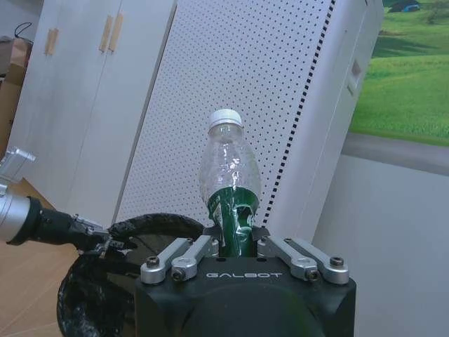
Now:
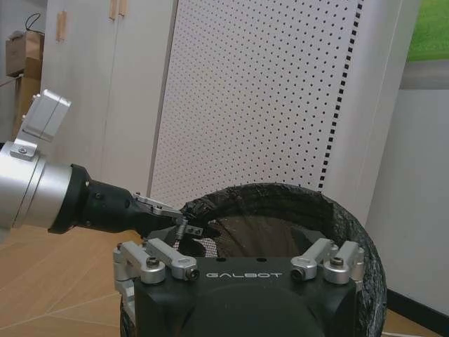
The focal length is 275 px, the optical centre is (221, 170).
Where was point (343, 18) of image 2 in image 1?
[287, 111]
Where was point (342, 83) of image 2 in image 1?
[282, 162]
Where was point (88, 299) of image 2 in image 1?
[38, 323]
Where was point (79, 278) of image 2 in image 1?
[33, 300]
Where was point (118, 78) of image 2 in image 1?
[99, 106]
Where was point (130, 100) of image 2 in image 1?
[108, 130]
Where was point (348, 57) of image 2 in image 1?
[288, 143]
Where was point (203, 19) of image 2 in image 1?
[181, 78]
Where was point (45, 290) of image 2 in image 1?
out of view
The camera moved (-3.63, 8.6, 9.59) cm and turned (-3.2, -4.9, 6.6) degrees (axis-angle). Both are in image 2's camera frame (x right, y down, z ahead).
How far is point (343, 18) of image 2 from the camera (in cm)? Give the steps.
In image 1: (287, 111)
Lens distortion: small
Corrected for the turn = (287, 111) rotated by (3.2, 4.9, -6.6) degrees = (305, 84)
Parallax in y = 84 - 18 = 66 px
Pixels from centre = 84 - 170 = -86 px
Depth = (focal length * move down - pixels from centre * move ahead) / parallax = (275 * 8.6 - (-86) * 9.59) / 66 = (2365 - (-824.74)) / 66 = 3189.74 / 66 = 48.3 cm
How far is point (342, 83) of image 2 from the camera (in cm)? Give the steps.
In image 1: (282, 162)
Lens distortion: small
Corrected for the turn = (282, 162) rotated by (3.2, 4.9, -6.6) degrees = (305, 138)
Parallax in y = 138 - 83 = 55 px
Pixels from centre = 138 - 170 = -32 px
Depth = (focal length * move down - pixels from centre * move ahead) / parallax = (275 * 8.6 - (-32) * 9.59) / 55 = (2365 - (-306.88)) / 55 = 2671.88 / 55 = 48.6 cm
